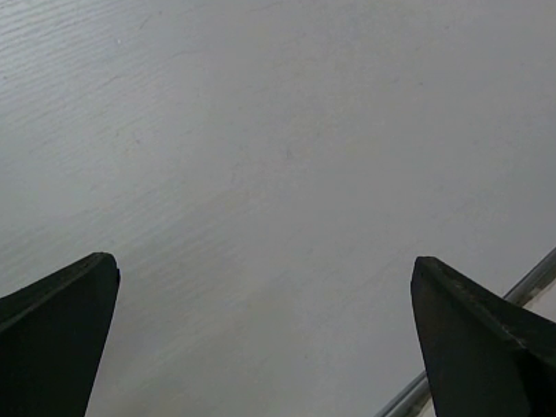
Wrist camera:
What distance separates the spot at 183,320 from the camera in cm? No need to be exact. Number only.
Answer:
32
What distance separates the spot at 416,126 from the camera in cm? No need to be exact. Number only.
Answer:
40
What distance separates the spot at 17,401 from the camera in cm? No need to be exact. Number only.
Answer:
10
